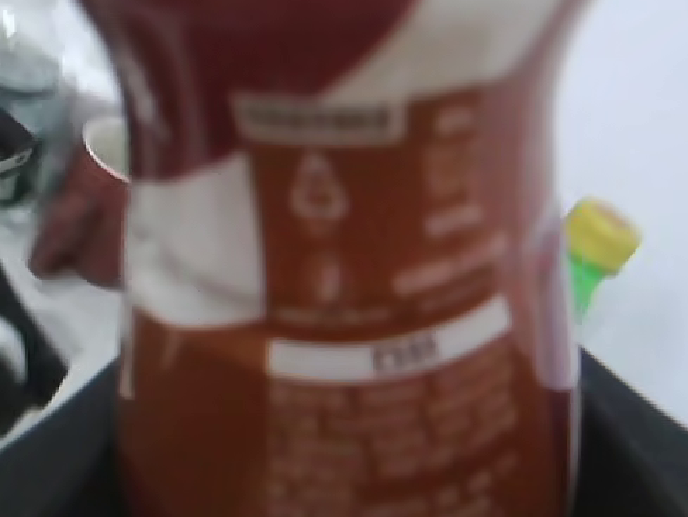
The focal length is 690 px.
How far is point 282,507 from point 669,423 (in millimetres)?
50

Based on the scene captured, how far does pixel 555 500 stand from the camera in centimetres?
8.6

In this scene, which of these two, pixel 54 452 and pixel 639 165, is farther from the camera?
pixel 639 165

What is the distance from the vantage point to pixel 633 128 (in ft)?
1.66

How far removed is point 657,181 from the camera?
50.6cm

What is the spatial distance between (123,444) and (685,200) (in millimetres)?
504

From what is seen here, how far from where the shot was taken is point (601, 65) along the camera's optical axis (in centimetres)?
50.7

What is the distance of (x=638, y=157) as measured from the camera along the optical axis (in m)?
0.51

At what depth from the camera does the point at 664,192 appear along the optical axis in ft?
1.66

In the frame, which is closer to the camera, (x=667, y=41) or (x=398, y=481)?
(x=398, y=481)

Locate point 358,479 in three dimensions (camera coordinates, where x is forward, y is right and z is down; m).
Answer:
(0.068, 0.001, 0.021)

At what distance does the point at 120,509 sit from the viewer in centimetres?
8.9

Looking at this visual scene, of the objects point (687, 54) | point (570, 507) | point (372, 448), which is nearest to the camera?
point (372, 448)

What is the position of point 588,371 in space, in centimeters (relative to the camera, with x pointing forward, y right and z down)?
(9.9, 3.5, 1.6)

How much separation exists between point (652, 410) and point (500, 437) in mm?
27

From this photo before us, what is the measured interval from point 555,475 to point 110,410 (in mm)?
56

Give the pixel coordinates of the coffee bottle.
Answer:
(351, 273)

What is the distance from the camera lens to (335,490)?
0.07 meters
